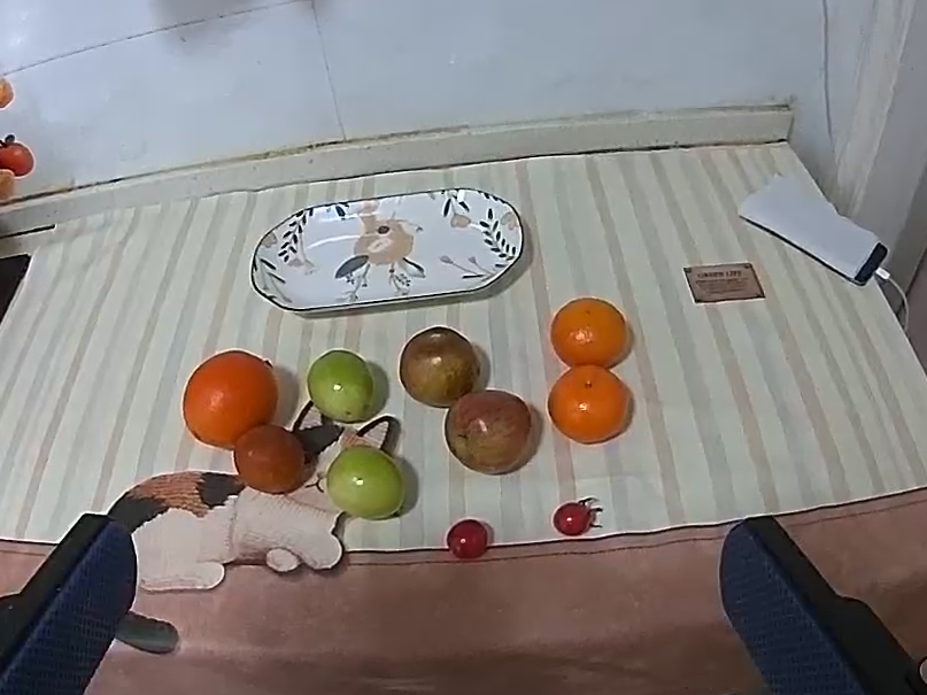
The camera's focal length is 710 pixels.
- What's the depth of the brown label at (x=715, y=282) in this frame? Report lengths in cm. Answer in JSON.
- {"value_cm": 66.0}
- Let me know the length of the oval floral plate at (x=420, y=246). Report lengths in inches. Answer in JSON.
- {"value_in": 11.1}
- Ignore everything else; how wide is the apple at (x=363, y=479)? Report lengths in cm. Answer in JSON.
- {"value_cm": 5.9}
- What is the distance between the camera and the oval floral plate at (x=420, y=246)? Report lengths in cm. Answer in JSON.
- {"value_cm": 73.6}
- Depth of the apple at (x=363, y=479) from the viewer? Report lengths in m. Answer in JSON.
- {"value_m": 0.518}
